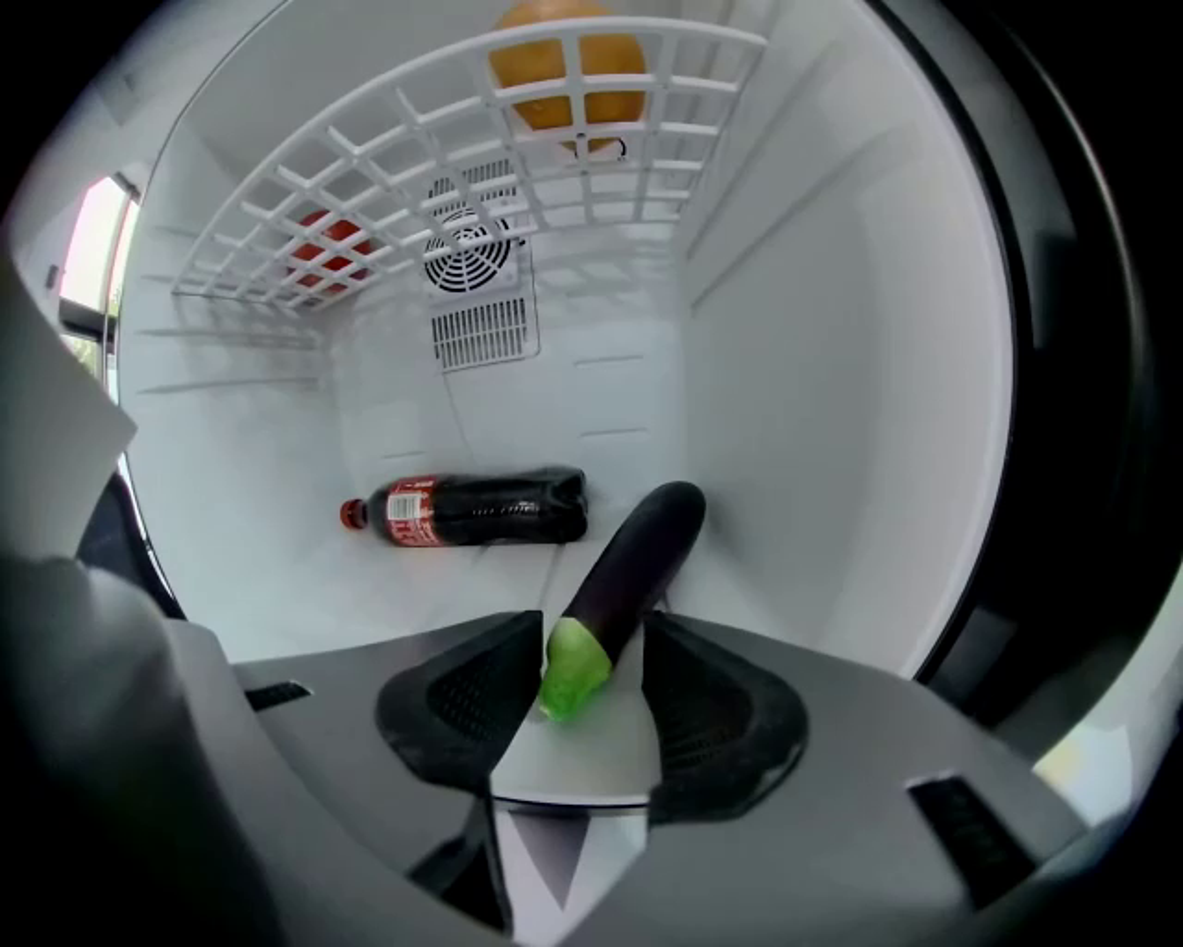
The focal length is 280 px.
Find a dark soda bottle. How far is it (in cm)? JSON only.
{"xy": [540, 504], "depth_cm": 19.2}
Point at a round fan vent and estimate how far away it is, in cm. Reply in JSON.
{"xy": [466, 270], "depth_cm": 19.0}
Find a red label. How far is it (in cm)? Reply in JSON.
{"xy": [409, 498], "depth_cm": 19.6}
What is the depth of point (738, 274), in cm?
11.0
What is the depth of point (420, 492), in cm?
19.7
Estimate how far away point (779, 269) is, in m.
0.081
